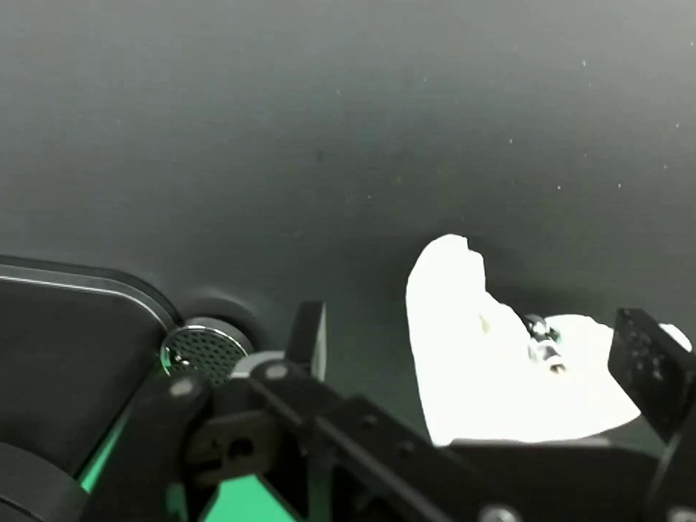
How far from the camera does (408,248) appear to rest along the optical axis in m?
0.46

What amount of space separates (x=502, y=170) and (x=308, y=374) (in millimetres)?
337

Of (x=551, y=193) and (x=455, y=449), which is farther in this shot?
(x=551, y=193)

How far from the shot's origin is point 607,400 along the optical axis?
0.28 m

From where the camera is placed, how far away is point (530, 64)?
1.225ft

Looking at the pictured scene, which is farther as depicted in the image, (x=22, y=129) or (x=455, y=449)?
(x=22, y=129)

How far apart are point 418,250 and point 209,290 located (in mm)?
201

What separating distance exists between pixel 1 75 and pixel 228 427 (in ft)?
1.44

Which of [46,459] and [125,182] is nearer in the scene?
[46,459]

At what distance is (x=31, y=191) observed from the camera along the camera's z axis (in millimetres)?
479

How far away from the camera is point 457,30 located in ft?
1.21

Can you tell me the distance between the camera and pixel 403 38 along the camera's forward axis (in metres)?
0.38

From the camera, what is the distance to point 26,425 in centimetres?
39.1

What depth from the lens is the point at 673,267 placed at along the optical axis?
1.431ft

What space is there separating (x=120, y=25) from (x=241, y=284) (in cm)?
22.9

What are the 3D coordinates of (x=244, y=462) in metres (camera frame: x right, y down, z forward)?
(-0.022, 0.044, 0.117)

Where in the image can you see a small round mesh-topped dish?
[206,354]

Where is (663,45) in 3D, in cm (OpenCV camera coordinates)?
(21.6, -14.8, 35.6)

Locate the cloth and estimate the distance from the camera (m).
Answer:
(457, 370), 0.320 m
